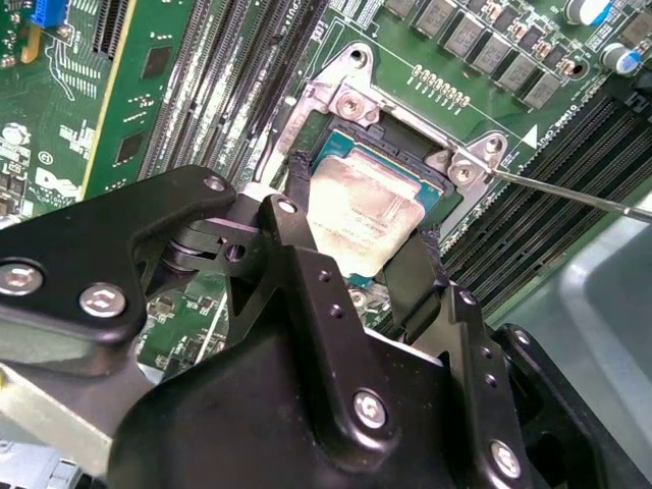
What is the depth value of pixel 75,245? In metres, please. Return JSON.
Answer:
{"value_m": 0.067}
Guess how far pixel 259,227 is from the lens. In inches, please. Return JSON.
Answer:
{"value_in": 4.2}
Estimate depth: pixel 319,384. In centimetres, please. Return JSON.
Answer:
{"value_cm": 6.4}
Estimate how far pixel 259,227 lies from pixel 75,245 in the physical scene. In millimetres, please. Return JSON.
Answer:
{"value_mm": 46}
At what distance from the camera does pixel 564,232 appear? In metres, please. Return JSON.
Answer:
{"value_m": 0.159}
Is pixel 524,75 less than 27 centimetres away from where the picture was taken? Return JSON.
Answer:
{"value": true}
